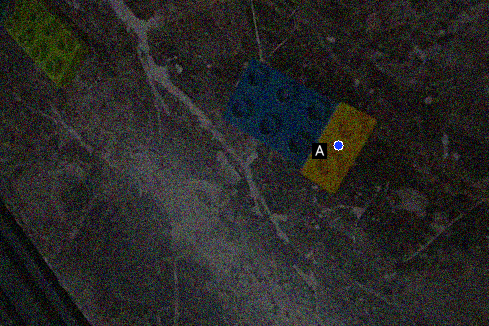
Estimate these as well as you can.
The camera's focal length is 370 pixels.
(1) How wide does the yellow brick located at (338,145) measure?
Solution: 16mm
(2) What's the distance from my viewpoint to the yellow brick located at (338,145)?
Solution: 148mm
